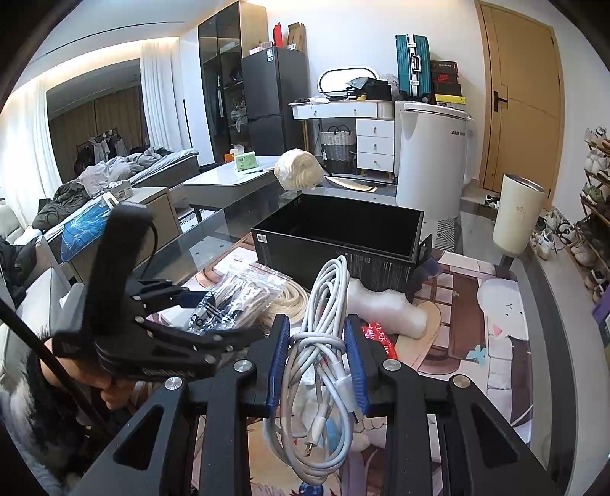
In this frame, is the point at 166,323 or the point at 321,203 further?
the point at 321,203

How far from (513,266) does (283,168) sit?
1.767 feet

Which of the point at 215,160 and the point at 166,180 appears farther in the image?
the point at 215,160

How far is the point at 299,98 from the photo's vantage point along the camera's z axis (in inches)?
80.99

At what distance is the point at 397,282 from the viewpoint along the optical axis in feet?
0.67

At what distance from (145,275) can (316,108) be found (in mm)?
2138

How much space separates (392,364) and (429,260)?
0.879ft

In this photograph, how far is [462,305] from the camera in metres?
0.23

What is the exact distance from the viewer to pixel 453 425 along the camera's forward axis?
5.1 cm

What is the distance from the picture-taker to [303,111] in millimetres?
1924

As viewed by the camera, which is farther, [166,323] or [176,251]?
[176,251]

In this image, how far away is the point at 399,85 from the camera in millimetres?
1429

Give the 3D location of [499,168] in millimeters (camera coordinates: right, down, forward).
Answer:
(1854, -975, 1673)

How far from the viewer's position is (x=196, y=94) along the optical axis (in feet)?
7.39

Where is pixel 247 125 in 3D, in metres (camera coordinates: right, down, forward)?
(-0.807, -1.625, 2.302)

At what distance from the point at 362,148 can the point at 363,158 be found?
0.10 metres

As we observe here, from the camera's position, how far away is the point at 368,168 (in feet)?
6.55
